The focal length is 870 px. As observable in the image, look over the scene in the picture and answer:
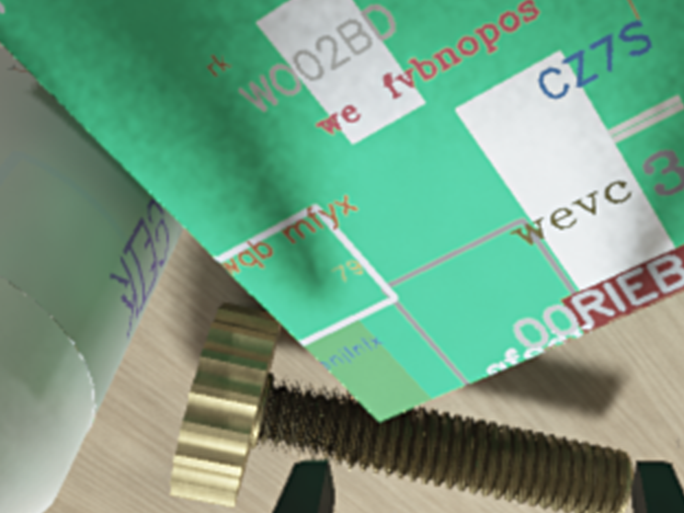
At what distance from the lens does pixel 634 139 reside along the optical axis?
0.351 feet

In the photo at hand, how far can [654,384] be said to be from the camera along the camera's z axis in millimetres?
184

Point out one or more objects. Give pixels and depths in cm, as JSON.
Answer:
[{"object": "bolt", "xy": [367, 439], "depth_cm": 17.1}]

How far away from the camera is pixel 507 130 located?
0.109 meters

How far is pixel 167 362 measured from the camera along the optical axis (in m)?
0.198

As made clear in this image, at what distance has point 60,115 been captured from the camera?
0.421 feet

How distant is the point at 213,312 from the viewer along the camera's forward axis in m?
0.187
